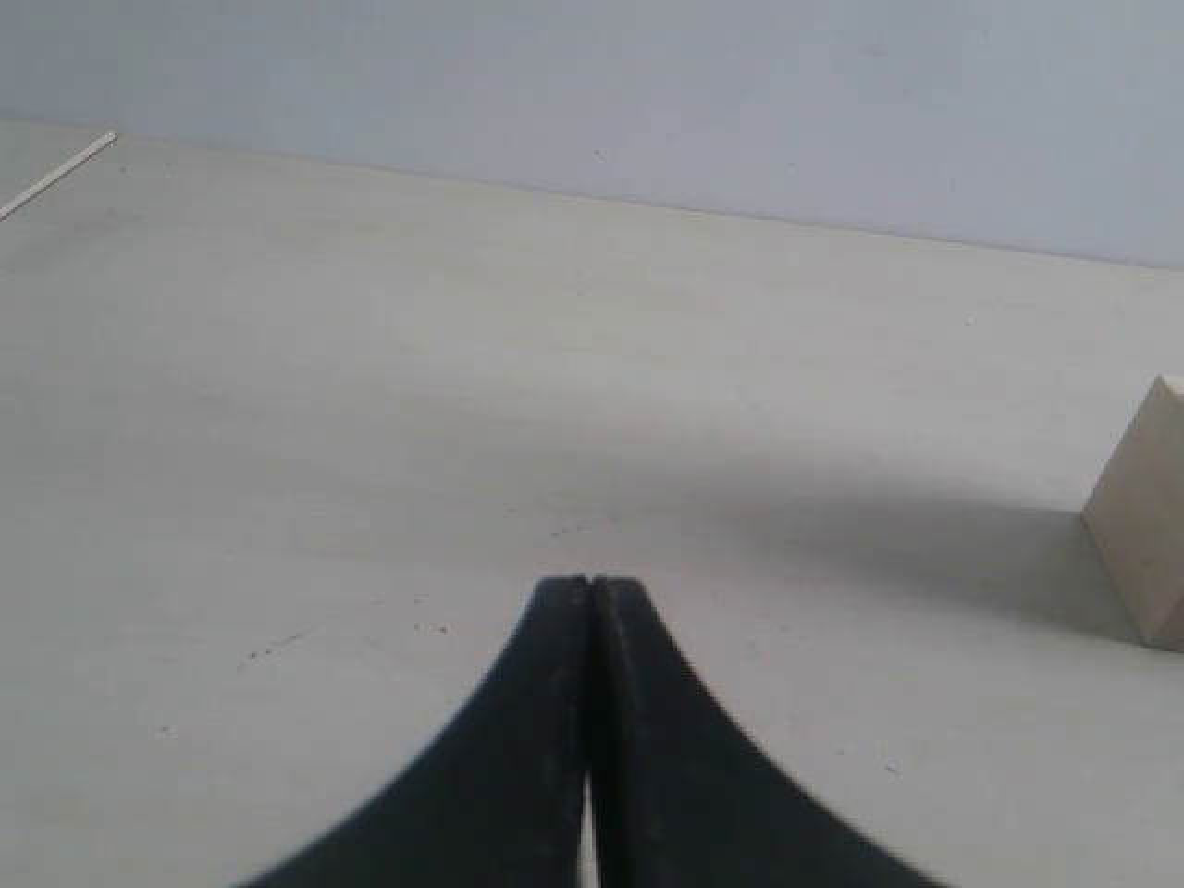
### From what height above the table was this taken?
The camera is at 26.6 cm.

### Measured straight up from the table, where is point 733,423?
Its height is 0.0 cm.

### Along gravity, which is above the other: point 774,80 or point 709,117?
It's point 774,80.

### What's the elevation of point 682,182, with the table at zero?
It's 1.7 cm up.

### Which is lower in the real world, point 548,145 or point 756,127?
Point 548,145 is lower.

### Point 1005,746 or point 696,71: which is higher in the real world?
Point 696,71 is higher.

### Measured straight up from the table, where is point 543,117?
It's 5.1 cm up.

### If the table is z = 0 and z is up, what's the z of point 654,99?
Its height is 7.4 cm.

